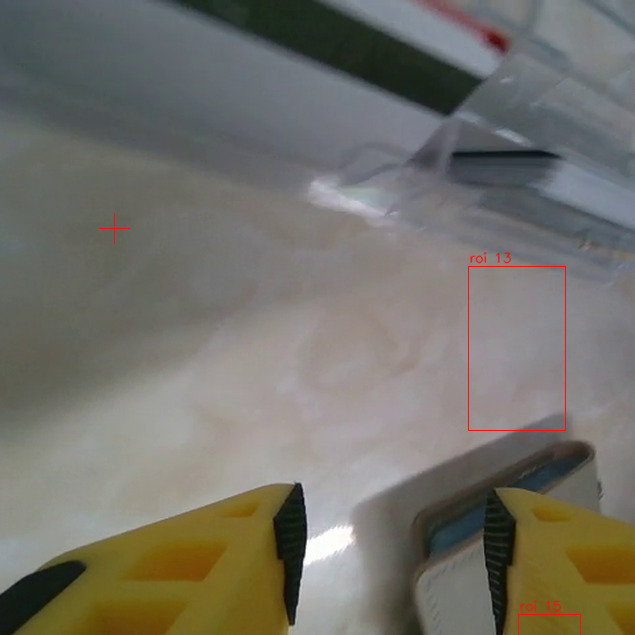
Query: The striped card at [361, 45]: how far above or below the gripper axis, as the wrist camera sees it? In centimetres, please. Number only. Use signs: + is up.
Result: +7.6
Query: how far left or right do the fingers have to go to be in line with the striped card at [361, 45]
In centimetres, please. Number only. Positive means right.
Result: -0.6
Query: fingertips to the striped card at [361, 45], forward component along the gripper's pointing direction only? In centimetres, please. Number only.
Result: 3.3
